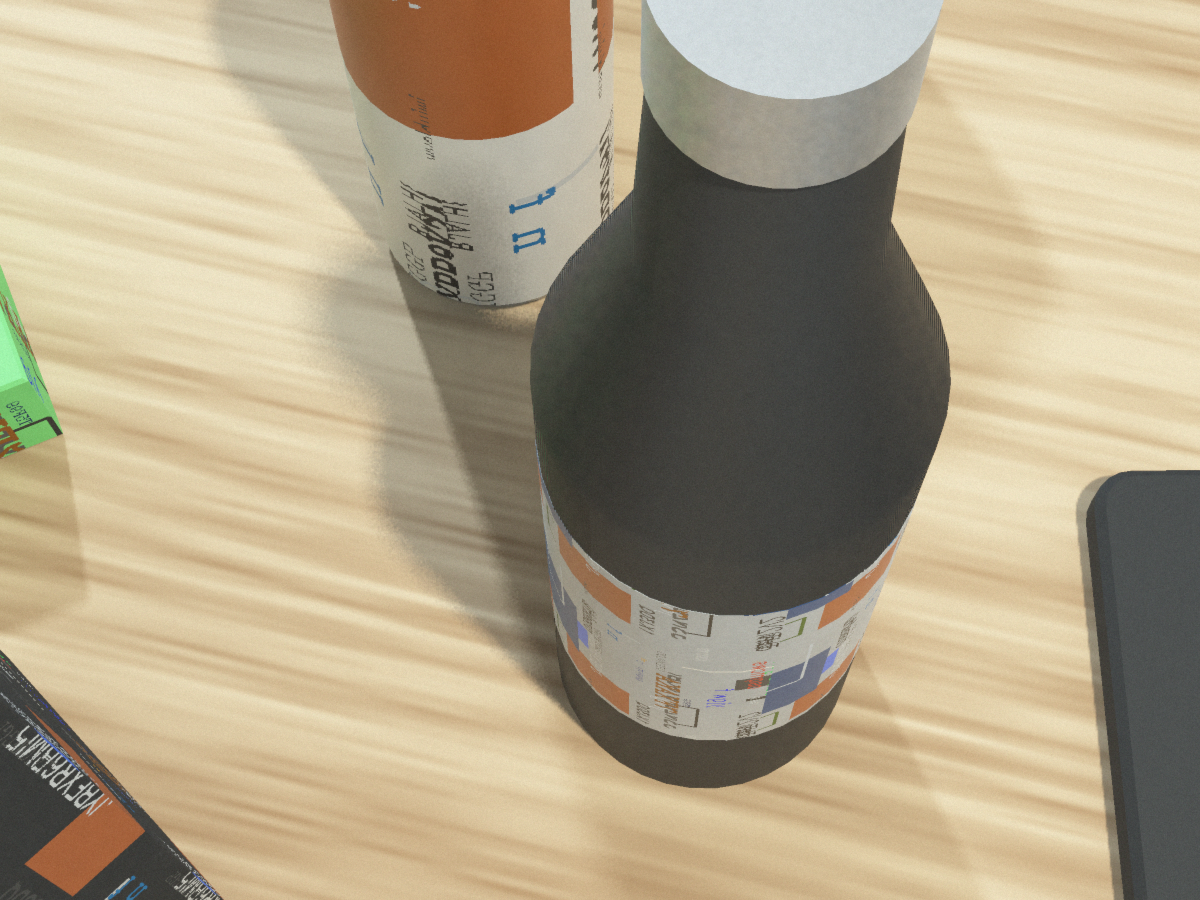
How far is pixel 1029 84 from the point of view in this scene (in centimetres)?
45.9

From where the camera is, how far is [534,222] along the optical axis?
1.318 feet

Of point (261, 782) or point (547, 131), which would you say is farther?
point (261, 782)

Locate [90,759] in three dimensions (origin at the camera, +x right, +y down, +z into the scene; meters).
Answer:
(-0.092, 0.056, 0.353)

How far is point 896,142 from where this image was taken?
0.689ft

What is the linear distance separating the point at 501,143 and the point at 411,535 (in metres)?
0.092

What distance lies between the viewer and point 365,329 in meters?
0.436

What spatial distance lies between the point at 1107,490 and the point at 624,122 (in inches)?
5.48

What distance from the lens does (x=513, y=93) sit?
356 mm

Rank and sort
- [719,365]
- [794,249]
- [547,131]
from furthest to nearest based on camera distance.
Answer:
[547,131] → [719,365] → [794,249]

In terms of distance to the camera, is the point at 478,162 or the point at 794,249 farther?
the point at 478,162

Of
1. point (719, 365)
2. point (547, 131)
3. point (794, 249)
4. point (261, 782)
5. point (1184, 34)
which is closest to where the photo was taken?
point (794, 249)

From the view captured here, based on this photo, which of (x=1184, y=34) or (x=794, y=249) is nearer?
(x=794, y=249)

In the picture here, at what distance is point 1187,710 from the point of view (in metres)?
0.389

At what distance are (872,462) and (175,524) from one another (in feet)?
0.665

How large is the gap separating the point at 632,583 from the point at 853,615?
45mm

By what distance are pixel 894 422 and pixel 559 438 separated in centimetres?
4.6

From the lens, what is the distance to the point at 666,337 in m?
0.242

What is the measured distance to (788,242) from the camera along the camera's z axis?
0.215m

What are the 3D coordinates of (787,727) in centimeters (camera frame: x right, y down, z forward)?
(3.5, 5.2, 36.4)

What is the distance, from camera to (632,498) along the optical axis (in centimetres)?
26.5

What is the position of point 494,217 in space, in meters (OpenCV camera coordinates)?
(-0.021, -0.047, 0.396)

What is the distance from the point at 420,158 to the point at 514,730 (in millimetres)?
117
